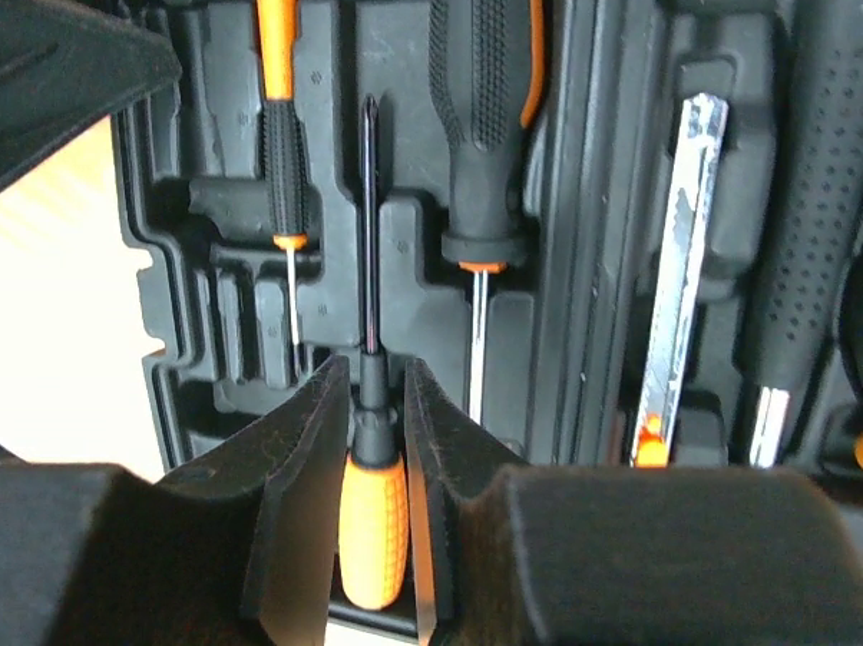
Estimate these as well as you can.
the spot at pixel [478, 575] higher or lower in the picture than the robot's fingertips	lower
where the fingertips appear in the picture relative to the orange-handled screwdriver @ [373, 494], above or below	above
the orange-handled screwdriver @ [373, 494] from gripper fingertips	67 mm
